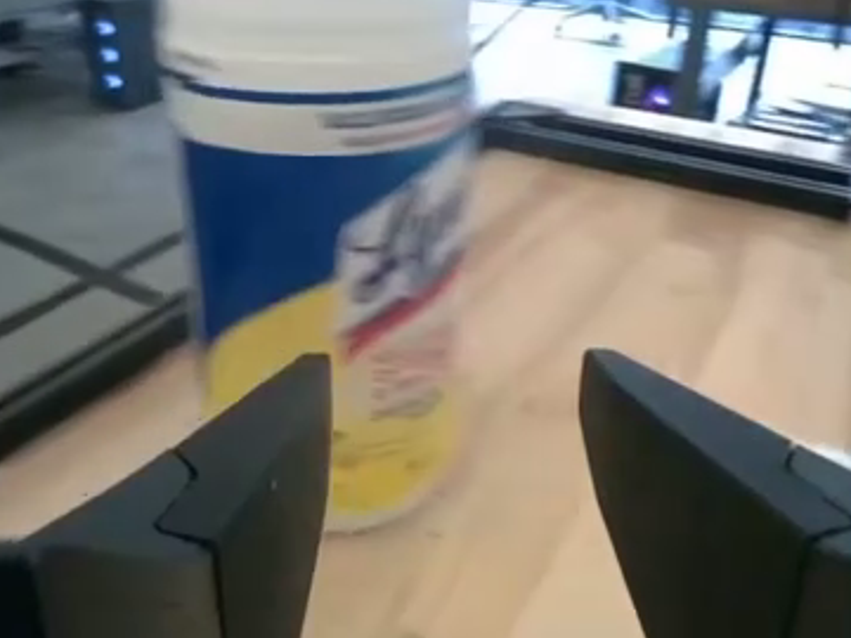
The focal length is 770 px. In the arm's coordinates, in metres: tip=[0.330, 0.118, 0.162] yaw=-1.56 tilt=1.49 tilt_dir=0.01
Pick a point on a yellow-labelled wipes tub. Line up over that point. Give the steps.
Yellow-labelled wipes tub: at (320, 220)
Going straight down, the gripper lands: below the picture
Offset right in the picture ≈ -0.034 m
Offset up in the picture ≈ 0.129 m
Picture right, in the arm's axes = (cos(yaw), sin(yaw)) = (cos(-1.56), sin(-1.56)) = (0.011, -1.000)
Picture up, in the arm's axes = (-sin(yaw), cos(yaw)) = (1.000, 0.011)
Move = offset right * picture right + offset up * picture up = -0.034 * (0.011, -1.000) + 0.129 * (1.000, 0.011) = (0.129, 0.035) m
New position = tip + move = (0.330, 0.118) + (0.129, 0.035) = (0.459, 0.153) m
Length of the move = sqrt(0.129^2 + 0.035^2) = 0.134 m
Already lined up (within 0.02 m)? 0.134 >= 0.02, so no
